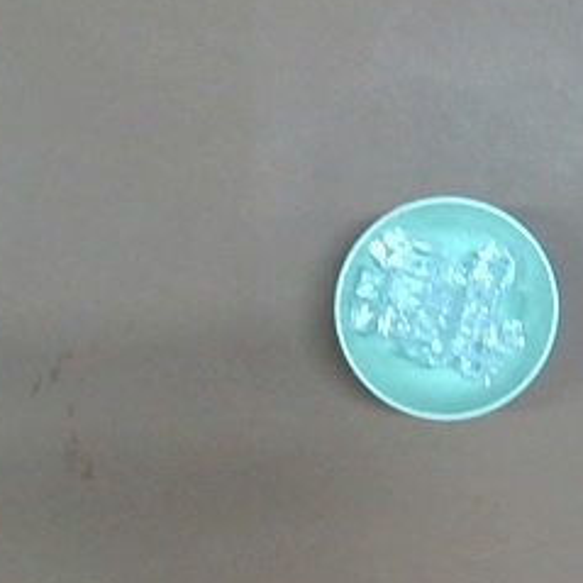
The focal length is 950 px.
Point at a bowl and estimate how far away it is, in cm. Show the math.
Location: (447, 308)
Endpoints: (332, 309), (559, 309)
Size in pixels = 559 - 332 = 227 px
True size ≈ 13.8 cm
Depth = focal length · true size / size in pixels = 950 · 13.8 / 227 = 57.8 cm
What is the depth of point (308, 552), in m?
0.640
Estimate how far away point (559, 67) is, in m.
0.600
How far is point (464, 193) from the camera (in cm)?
61.0
